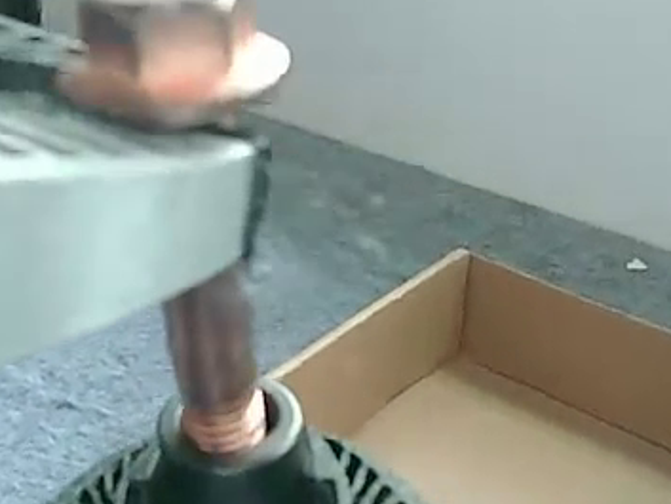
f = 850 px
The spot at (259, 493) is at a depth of 10.7 centimetres.
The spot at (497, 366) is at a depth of 36.5 centimetres.
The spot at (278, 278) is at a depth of 44.0 centimetres.
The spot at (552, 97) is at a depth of 48.8 centimetres.
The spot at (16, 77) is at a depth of 10.2 centimetres.
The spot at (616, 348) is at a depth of 32.9 centimetres.
